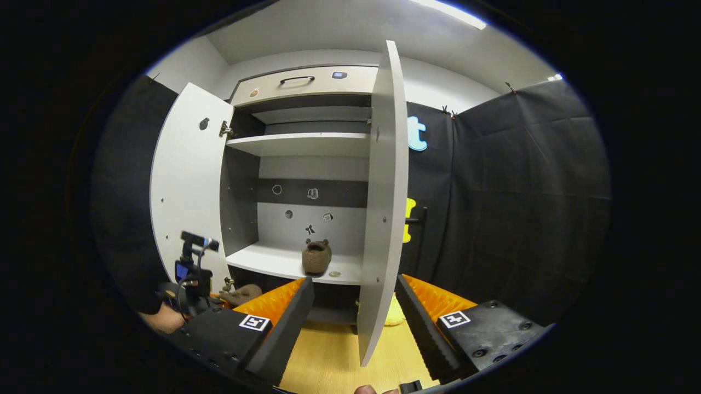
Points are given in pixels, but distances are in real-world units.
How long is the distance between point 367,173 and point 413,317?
686 millimetres

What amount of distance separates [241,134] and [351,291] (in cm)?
84.3

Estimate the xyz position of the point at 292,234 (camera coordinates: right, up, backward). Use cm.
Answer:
(-26.5, -16.8, -73.6)

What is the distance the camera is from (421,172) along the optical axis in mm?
1072

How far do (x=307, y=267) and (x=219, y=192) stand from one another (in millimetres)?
391

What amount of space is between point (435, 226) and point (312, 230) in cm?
82.0

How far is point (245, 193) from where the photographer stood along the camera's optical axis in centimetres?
62.5

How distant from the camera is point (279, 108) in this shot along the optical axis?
0.505m

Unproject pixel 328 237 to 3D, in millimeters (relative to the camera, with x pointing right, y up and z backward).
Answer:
(-102, -180, -740)

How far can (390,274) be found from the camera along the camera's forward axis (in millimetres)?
191

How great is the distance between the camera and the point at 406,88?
1.091m

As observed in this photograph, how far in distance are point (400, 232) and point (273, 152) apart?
2.114ft

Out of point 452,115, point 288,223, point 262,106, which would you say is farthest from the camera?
point 452,115

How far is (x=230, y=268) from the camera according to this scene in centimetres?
48.0

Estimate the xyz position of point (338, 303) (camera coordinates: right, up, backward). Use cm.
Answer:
(-5.0, -44.6, -56.3)

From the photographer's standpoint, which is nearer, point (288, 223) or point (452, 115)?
point (288, 223)

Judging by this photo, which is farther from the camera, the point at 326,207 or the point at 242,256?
the point at 326,207

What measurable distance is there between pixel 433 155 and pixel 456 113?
506 mm

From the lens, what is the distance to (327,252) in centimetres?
55.3

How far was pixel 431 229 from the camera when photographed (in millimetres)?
1091

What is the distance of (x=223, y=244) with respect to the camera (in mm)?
464

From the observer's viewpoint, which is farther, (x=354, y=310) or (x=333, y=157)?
(x=333, y=157)

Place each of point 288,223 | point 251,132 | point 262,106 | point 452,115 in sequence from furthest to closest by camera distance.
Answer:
point 452,115
point 288,223
point 251,132
point 262,106
